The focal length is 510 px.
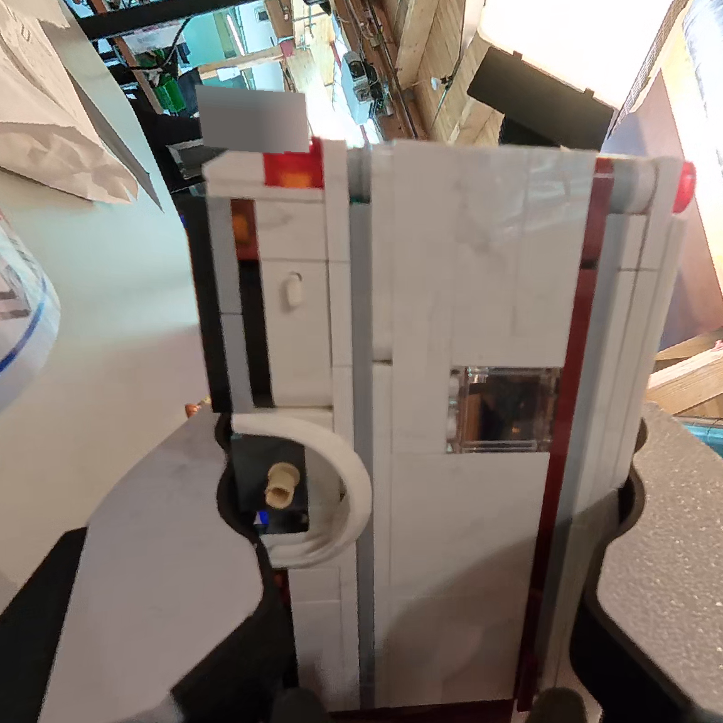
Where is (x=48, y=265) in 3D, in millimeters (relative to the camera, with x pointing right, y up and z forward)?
(-132, 37, 251)

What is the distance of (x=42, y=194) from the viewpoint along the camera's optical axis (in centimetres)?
28.5

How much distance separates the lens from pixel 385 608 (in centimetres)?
9.6

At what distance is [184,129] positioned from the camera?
86.17 inches

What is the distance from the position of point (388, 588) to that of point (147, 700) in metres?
0.047

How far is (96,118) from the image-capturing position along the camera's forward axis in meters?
0.502

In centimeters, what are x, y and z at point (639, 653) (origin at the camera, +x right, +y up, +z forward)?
(3.6, -3.8, 5.5)

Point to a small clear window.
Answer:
(503, 408)

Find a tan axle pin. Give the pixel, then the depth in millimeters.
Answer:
[278,486], 90 millimeters

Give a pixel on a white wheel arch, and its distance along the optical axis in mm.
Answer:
(331, 483), 92 mm

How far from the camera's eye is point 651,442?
96 mm

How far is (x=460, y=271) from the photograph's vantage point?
0.081 m

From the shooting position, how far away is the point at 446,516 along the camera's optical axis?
3.55 inches

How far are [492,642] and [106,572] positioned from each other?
7.3 centimetres

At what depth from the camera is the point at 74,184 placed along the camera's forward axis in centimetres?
32.0

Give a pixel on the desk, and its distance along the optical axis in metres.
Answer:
[102, 300], 0.300 metres
